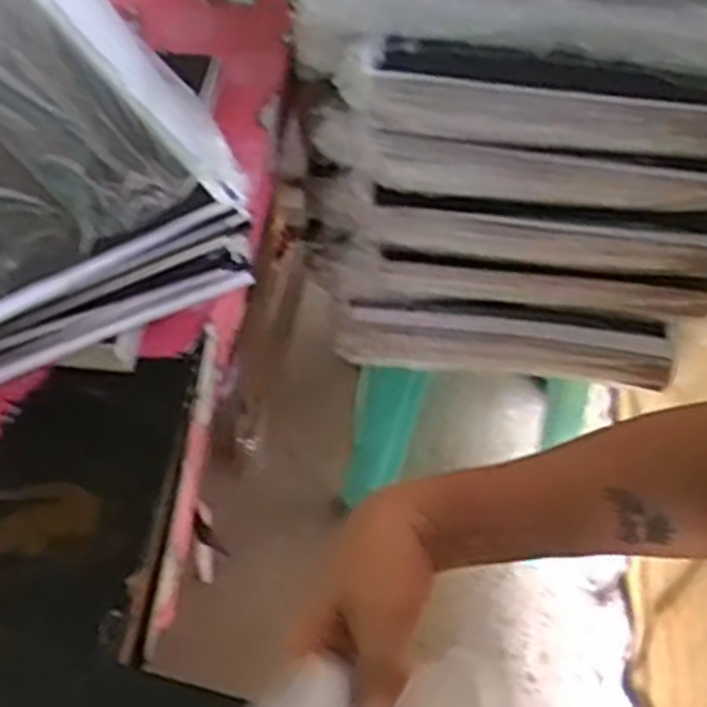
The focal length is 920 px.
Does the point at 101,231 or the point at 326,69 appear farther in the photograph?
the point at 326,69

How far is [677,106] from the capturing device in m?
0.871

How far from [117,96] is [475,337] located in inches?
20.36

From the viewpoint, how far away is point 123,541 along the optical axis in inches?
25.58

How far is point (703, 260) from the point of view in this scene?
1.019 m

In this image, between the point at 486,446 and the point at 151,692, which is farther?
the point at 486,446

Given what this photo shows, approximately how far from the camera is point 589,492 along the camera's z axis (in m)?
0.473

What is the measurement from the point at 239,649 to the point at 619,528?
43.34 inches

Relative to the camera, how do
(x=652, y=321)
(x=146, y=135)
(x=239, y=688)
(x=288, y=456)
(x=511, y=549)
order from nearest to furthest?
(x=511, y=549) → (x=146, y=135) → (x=652, y=321) → (x=239, y=688) → (x=288, y=456)

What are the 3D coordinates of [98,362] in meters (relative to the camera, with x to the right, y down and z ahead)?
(-0.201, 0.006, 0.728)

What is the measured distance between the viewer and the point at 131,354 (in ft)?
2.401

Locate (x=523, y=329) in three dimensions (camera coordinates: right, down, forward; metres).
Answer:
(0.211, -0.030, 1.132)

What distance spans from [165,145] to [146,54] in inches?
5.18

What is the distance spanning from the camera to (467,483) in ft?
1.559

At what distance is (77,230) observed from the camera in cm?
70.7

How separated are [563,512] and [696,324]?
0.751 meters

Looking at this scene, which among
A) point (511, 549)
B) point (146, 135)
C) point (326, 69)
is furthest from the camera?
point (326, 69)

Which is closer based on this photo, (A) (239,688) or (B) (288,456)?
(A) (239,688)

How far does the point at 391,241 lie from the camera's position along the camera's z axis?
1.023 m

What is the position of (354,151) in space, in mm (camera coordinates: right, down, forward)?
(1, -218, 984)

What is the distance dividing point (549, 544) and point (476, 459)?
1.438m

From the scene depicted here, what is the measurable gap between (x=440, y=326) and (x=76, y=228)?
52.9 centimetres

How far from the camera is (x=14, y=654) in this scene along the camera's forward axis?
22.79 inches
